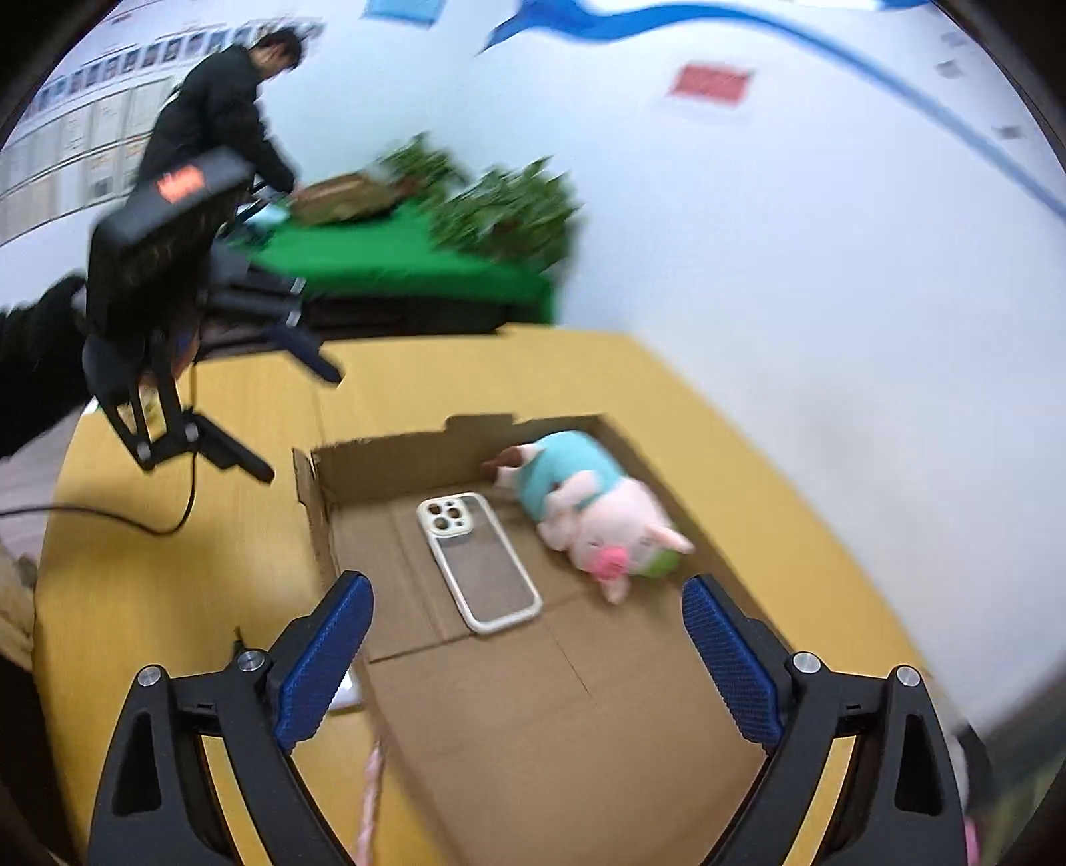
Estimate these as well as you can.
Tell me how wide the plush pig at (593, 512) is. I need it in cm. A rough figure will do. 10 cm
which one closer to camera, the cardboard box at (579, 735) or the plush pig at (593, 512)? the cardboard box
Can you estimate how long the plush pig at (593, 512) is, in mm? 171 mm
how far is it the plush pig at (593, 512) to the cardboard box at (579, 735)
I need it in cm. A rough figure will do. 20 cm
